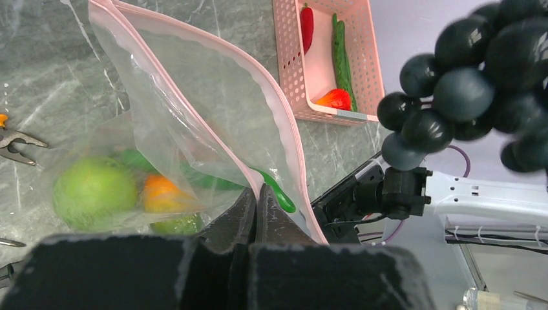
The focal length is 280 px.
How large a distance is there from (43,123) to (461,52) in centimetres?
40.3

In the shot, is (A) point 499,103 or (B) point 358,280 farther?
(A) point 499,103

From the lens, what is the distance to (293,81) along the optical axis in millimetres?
476

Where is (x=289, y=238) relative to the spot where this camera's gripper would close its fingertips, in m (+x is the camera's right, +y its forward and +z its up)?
(0.011, -0.071, -0.006)

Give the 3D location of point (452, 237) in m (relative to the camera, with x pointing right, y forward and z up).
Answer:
(0.474, 0.729, -0.213)

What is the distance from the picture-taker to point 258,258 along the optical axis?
0.03 meters

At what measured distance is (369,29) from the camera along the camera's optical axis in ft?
1.95

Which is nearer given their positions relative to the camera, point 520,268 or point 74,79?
point 74,79

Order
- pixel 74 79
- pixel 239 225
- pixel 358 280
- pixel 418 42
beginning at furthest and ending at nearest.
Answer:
pixel 418 42 → pixel 74 79 → pixel 239 225 → pixel 358 280

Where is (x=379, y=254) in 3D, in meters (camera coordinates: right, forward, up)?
(0.013, 0.033, -0.012)

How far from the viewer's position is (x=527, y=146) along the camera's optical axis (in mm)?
111

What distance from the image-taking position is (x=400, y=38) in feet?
2.17

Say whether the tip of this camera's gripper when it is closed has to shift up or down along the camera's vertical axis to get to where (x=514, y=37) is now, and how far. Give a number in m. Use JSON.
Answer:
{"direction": "up", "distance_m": 0.058}

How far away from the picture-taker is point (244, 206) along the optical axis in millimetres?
106

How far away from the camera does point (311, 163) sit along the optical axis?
0.53 m

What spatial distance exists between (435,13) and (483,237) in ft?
1.76

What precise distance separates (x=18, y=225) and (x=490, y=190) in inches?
23.74

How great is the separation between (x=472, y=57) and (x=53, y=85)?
1.357ft

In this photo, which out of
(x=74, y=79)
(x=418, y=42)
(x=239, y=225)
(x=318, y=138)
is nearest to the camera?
(x=239, y=225)

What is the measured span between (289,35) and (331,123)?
0.19m

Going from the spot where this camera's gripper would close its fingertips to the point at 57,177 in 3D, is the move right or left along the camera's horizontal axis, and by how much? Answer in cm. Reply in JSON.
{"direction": "left", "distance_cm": 24.4}

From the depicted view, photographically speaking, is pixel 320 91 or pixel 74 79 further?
pixel 320 91

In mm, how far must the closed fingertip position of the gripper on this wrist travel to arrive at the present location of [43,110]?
324

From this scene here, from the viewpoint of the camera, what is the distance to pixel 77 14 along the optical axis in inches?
14.27

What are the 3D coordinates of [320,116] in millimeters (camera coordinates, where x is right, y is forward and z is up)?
(88, 517, 74)

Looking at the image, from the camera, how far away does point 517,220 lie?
40.0cm

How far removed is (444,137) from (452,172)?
712mm
